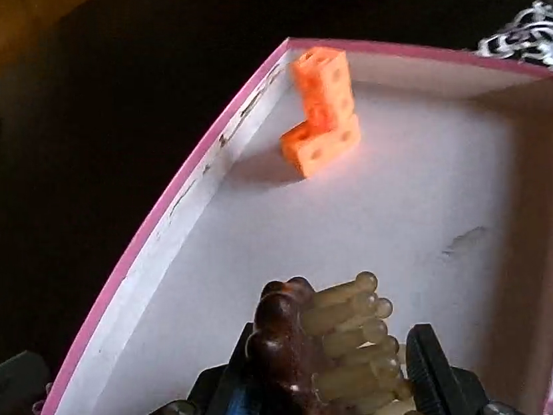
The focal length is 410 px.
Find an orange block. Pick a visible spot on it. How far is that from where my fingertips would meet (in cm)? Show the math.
Where the fingertips would meet: pixel (340, 338), depth ≈ 12.9 cm
Orange block: pixel (307, 148), depth ≈ 20.7 cm
Forward = object depth - fingertip depth = 20.7 - 12.9 = 7.8 cm
Right of the fingertips ≈ -1.6 cm
Down from the fingertips ≈ -7.6 cm
Total distance = sqrt(forward^2 + right^2 + down^2) = sqrt(7.8^2 + (-1.6)^2 + (-7.6)^2) = 11.0 cm
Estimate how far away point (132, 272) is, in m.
0.180
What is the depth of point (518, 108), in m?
0.216
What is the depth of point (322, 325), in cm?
9.9
